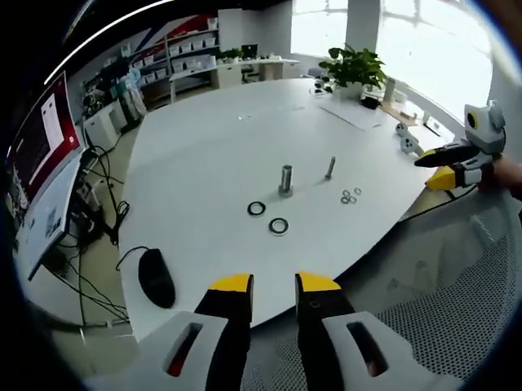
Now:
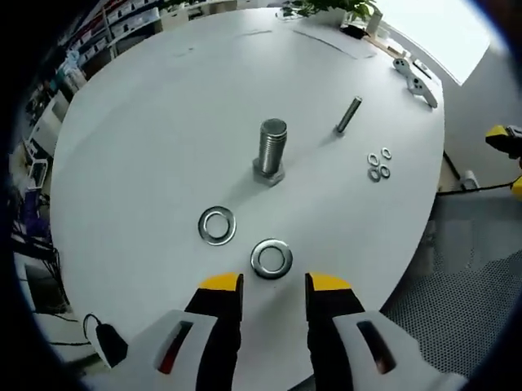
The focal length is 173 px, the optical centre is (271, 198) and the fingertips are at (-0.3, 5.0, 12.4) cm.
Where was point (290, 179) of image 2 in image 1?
[296, 197]
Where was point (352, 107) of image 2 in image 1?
[331, 163]
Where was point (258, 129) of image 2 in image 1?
[281, 170]
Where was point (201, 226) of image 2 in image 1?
[249, 208]
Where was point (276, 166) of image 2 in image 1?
[288, 187]
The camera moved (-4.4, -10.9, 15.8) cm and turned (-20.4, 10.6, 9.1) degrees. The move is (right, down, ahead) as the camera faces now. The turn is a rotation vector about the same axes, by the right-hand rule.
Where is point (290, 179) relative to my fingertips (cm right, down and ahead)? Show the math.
Match in image 1: (296, 197)
Lens distortion: small
Corrected for the turn = (296, 197) rotated by (20.4, -10.6, -9.1) degrees = (259, 131)
Disparity in y = 131 − 179 = -48 px
Pixels from centre = 131 − 198 = -67 px
Depth = (focal length × move down − pixels from centre × move ahead) / disparity = (173 × (-10.9) − (-67) × 15.8) / (-48) = (-1885.7 − (-1058.6)) / (-48) = -827.1 / (-48) = 17.2 cm
Right of the camera = (x − centre x) × depth / focal length = (290 − 271) × 17.2 / 173 = 1.9 cm
Down from the camera = (y − centre y) × depth / focal length = (179 − 198) × 17.2 / 173 = -1.9 cm
Offset = (right, down, depth) − fingertips = (1.9, -1.9, 17.2) − (-0.3, 5.0, 12.4) = (2.2, -6.9, 4.8) cm
Between the fingers? no
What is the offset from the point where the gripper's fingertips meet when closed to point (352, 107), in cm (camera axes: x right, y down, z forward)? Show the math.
Match in image 1: (331, 163)
Lens distortion: too large to triangulate
Depth ≈ 15.4 cm
Right of the camera ≈ 8.8 cm
Down from the camera ≈ -9.9 cm
Offset = (right, down, depth) − fingertips = (8.8, -9.9, 15.4) − (-0.3, 5.0, 12.4) = (9.1, -14.9, 3.0) cm
Between the fingers? no
